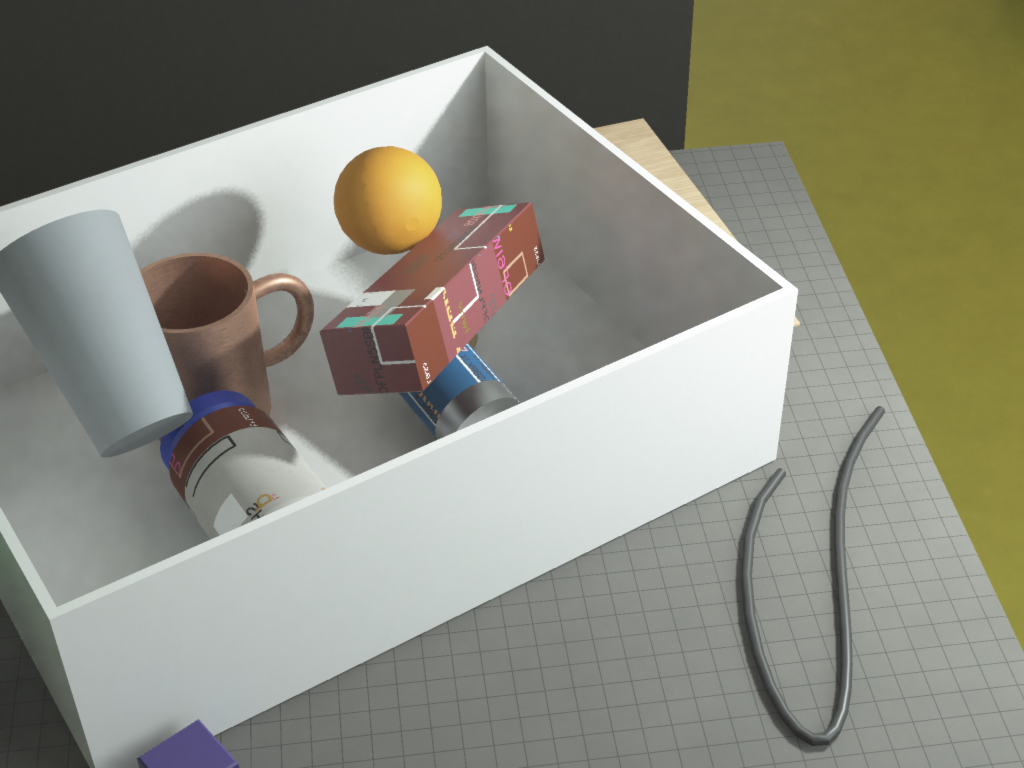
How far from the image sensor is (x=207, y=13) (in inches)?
54.64

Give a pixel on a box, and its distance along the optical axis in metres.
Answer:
(432, 301), 0.815 metres

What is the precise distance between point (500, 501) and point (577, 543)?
7.3 cm

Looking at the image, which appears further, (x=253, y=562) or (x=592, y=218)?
(x=592, y=218)

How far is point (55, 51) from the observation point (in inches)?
54.83

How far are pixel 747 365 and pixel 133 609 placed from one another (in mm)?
337

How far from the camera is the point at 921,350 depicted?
237.0cm

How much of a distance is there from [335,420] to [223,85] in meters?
0.602

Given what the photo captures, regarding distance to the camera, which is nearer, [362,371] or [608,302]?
[362,371]

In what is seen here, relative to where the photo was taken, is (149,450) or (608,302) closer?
(149,450)

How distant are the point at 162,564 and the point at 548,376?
327 millimetres

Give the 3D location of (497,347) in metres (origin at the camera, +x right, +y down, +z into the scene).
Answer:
(-0.009, -0.022, 0.976)

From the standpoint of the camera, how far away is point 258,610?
734 mm

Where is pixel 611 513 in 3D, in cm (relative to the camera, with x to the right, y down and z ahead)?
(5.2, 6.8, 84.5)

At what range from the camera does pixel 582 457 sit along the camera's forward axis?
80.4 cm

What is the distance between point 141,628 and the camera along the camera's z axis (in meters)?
0.698

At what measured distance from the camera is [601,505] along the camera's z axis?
0.836 meters

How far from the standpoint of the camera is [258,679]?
2.499 ft
